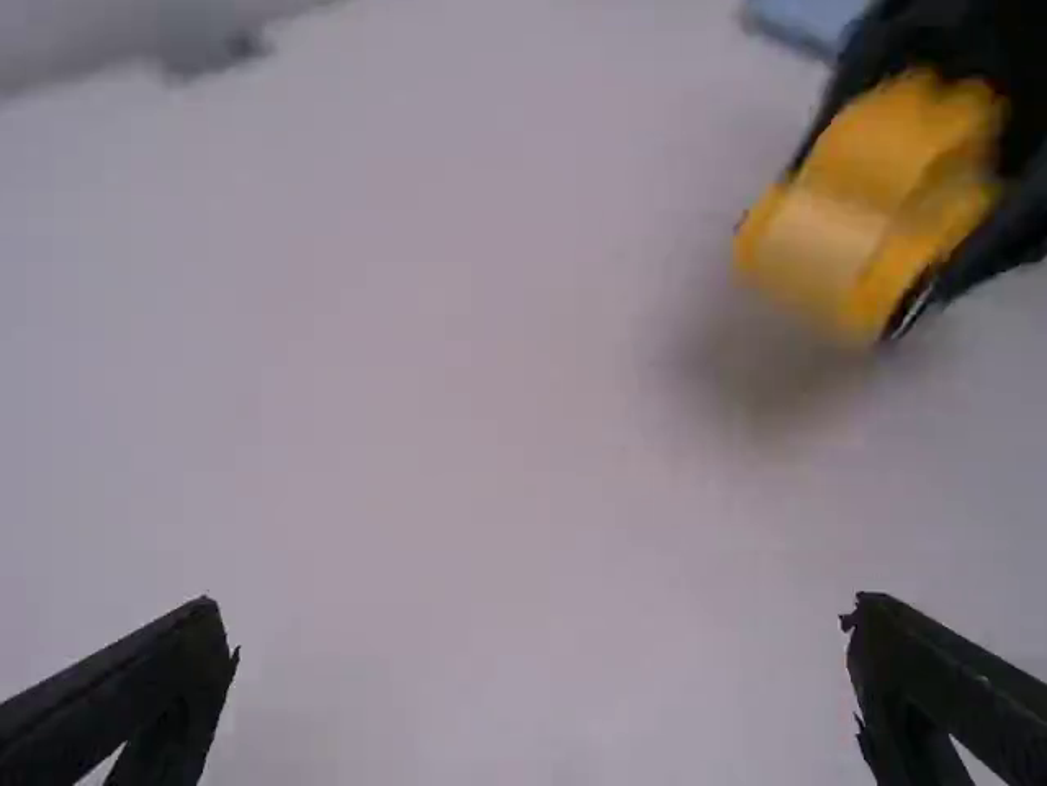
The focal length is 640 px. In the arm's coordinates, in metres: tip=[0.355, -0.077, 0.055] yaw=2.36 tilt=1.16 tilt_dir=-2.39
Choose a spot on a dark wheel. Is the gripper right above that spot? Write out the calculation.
Dark wheel: at (908, 308)
Where the gripper would land: (506, 763)
Error right in the image ~ 0.114 m
Error up in the image ~ 0.111 m
Image right, in the arm's axes = (cos(yaw), sin(yaw)) = (cos(2.36), sin(2.36)) = (-0.710, 0.704)
Image up, in the arm's axes = (-sin(yaw), cos(yaw)) = (-0.704, -0.710)
Move = error right * image right + error up * image up = 0.114 * (-0.710, 0.704) + 0.111 * (-0.704, -0.710) = (-0.159, 0.001) m
New position = tip + move = (0.355, -0.077) + (-0.159, 0.001) = (0.196, -0.076) m
Distance to move = sqrt((-0.159)**2 + 0.001**2) = 0.159 m
Lined up (within 0.02 m)? 0.159 >= 0.02, so no
